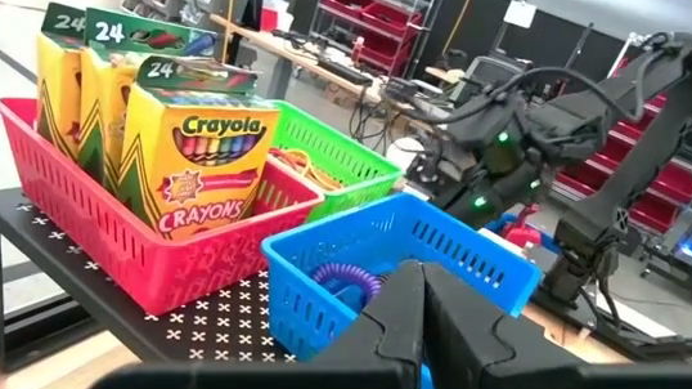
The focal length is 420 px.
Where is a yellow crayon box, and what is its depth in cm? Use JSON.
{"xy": [198, 123], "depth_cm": 20.3}
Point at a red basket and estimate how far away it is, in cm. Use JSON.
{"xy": [167, 272], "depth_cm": 18.4}
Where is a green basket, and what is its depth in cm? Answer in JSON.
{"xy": [359, 168], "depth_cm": 37.3}
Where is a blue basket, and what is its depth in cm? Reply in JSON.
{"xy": [387, 232], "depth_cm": 30.4}
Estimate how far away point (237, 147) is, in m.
0.231
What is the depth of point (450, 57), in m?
4.484
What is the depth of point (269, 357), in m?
0.210
